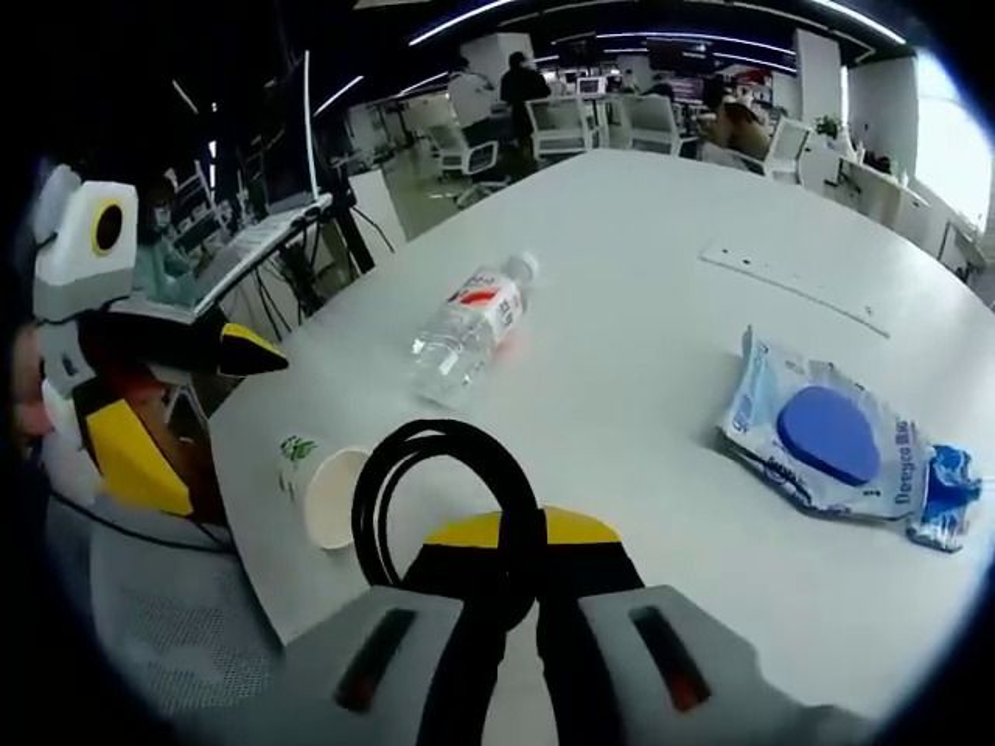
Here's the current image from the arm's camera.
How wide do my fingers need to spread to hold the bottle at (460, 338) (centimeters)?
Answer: 5.6 centimeters.
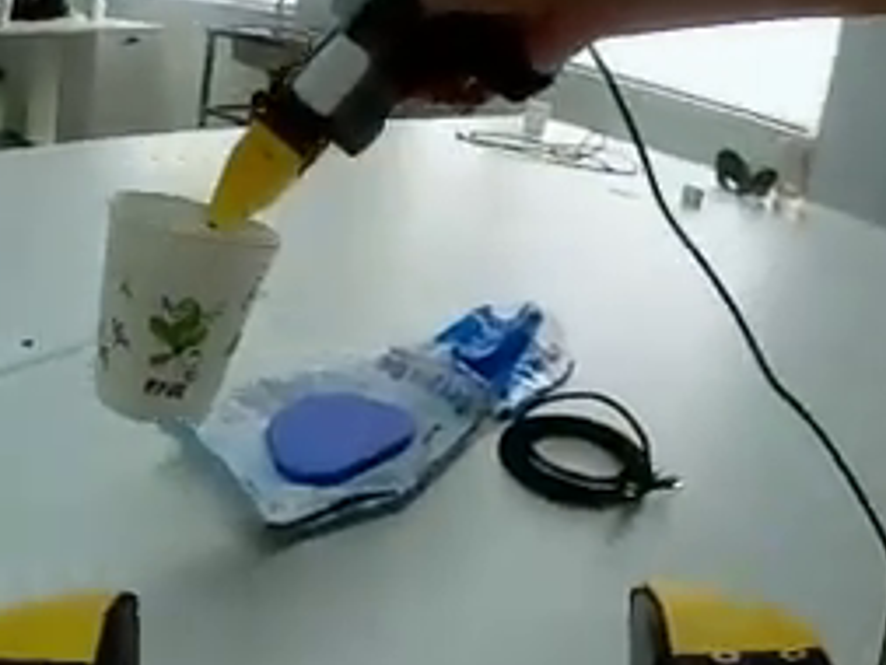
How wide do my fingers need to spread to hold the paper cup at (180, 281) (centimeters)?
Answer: 5.6 centimeters.
